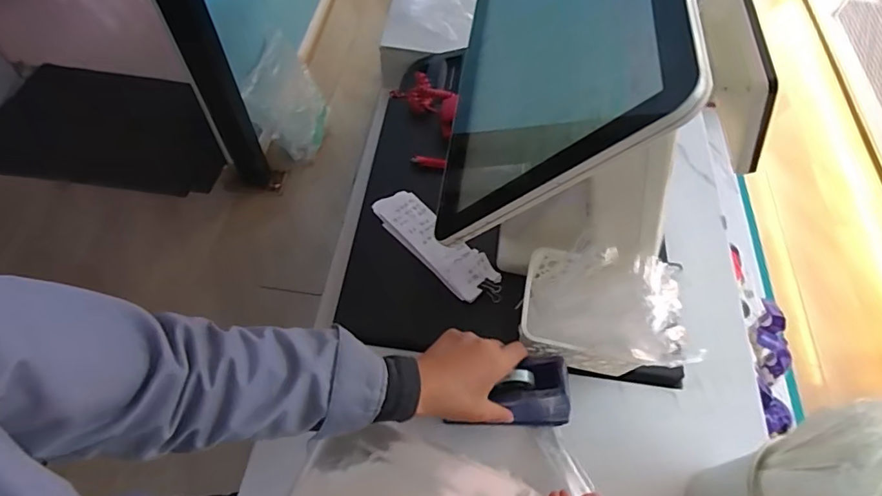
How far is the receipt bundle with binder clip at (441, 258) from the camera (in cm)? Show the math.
Edges: (383, 198), (482, 292)
Actual size ≈ 17.7 cm
Apparent size = sqrt((482 - 383)^2 + (292 - 198)^2) = 137 px
Focal length ≈ 490 px
Distance = focal length * actual size / apparent size = 490 * 17.7 / 137 = 63.3 cm
